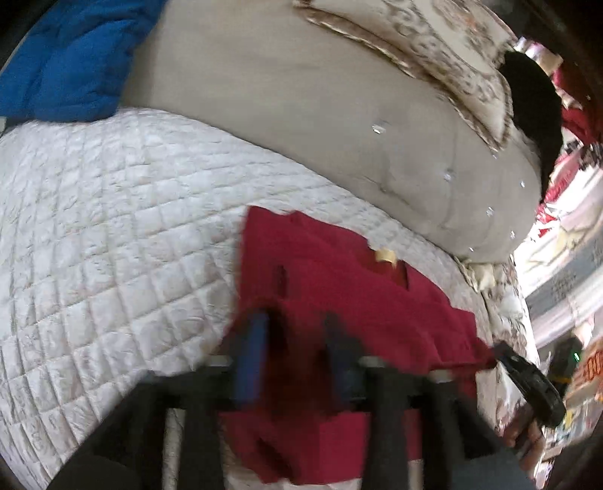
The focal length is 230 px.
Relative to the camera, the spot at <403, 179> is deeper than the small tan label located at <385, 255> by 6.3 centimetres.
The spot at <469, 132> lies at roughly 28.1 centimetres from the camera.
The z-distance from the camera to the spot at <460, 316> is 29.0 centimetres.
